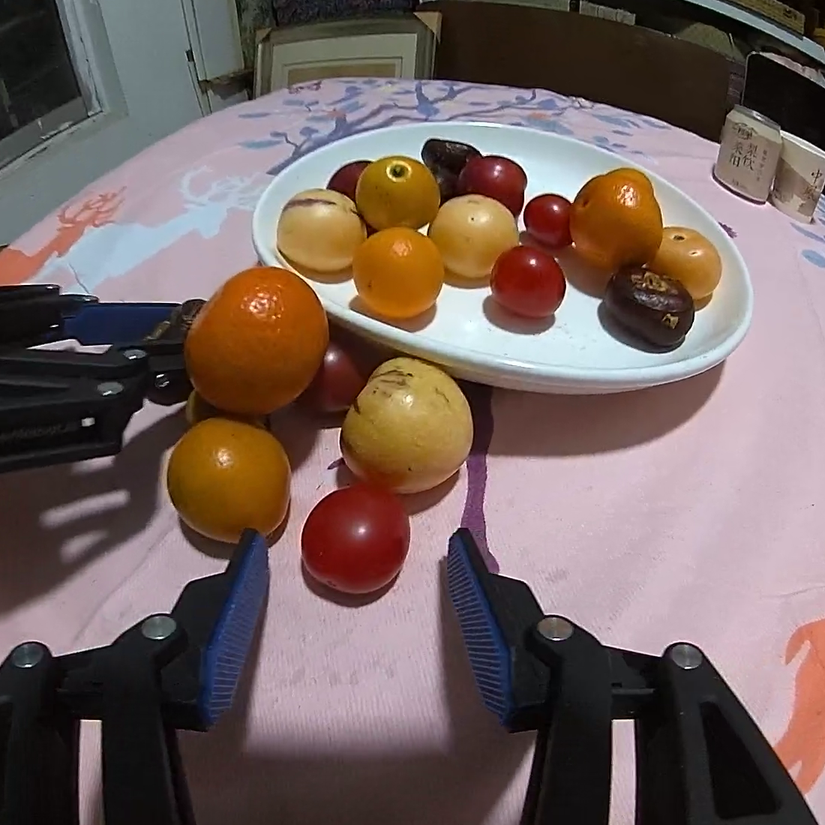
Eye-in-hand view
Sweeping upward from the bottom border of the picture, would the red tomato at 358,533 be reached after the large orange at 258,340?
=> No.
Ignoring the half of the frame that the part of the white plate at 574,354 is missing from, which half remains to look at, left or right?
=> Right.
